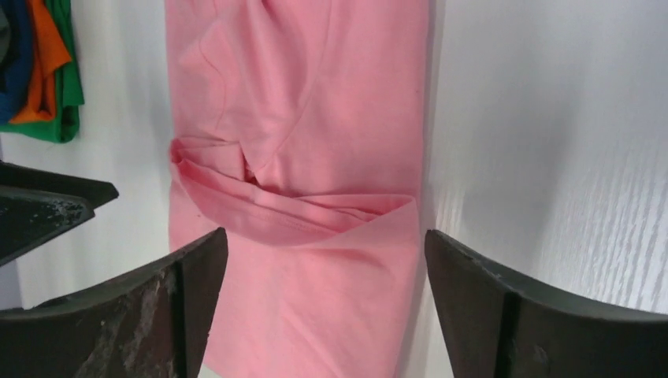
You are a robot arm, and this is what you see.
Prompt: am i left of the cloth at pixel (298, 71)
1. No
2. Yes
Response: 1

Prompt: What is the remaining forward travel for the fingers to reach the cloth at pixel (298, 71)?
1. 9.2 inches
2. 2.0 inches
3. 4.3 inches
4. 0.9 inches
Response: 3

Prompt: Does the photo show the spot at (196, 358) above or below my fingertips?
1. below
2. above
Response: 1

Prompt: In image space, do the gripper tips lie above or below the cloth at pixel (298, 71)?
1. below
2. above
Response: 1

